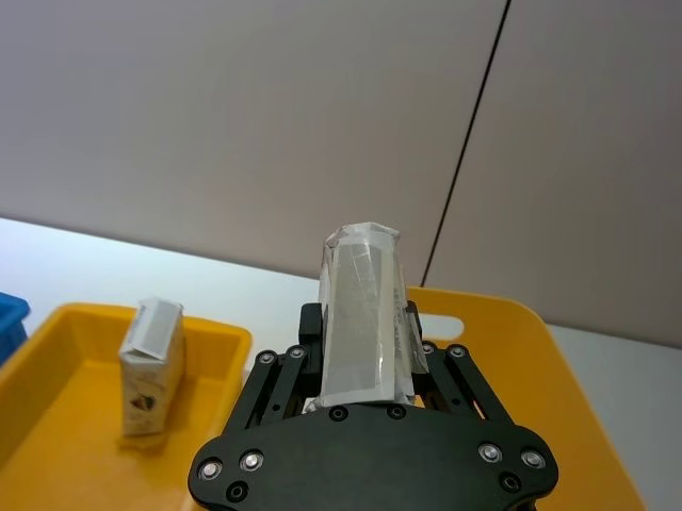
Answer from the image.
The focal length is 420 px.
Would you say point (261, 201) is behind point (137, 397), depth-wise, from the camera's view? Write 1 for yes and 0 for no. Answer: 1
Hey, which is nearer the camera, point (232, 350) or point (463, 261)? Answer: Comparing point (232, 350) with point (463, 261), the nearer to the camera is point (232, 350).
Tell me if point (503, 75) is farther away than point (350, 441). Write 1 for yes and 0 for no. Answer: 1
